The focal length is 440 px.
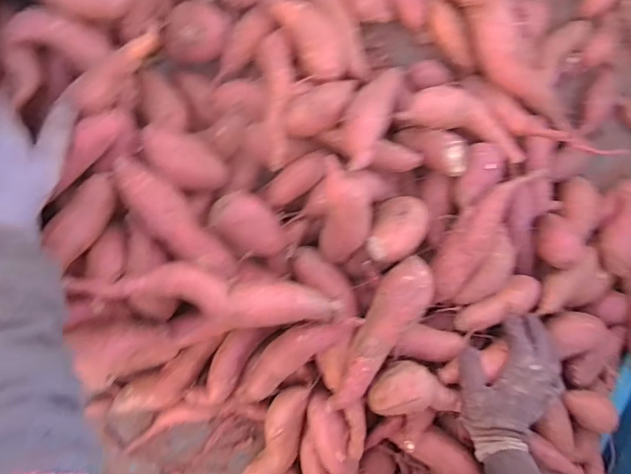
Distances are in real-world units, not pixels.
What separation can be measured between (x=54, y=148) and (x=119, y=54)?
10.9 cm

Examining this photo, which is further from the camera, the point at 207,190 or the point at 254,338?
the point at 254,338

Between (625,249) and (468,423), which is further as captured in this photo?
(625,249)

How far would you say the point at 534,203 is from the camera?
1.805 feet

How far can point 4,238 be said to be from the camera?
1.186ft

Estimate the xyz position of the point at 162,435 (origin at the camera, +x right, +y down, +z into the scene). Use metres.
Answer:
(-0.197, 0.256, 0.572)

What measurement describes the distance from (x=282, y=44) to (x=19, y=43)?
26.9 centimetres

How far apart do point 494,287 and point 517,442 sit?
17.2cm

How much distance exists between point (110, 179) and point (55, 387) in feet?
0.700

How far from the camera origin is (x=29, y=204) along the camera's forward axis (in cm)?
38.1

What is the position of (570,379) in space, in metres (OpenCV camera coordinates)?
(0.321, 0.178, 0.558)

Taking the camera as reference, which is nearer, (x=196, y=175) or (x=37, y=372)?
(x=37, y=372)

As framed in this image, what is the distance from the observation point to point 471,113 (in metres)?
0.511

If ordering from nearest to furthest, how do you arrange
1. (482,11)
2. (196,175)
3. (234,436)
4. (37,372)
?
(37,372), (196,175), (482,11), (234,436)

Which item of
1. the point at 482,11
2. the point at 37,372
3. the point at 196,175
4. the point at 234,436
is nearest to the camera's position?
the point at 37,372

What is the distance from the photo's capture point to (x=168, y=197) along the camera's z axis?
0.455 metres

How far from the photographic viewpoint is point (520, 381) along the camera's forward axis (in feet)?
1.575

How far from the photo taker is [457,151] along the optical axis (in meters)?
0.506

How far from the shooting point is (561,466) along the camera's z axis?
1.723 feet

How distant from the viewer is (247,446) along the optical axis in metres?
0.581

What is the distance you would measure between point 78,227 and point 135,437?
288mm

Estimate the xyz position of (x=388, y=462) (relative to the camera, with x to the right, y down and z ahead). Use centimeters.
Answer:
(9.3, 28.7, 56.6)

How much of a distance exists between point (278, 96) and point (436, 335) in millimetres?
324
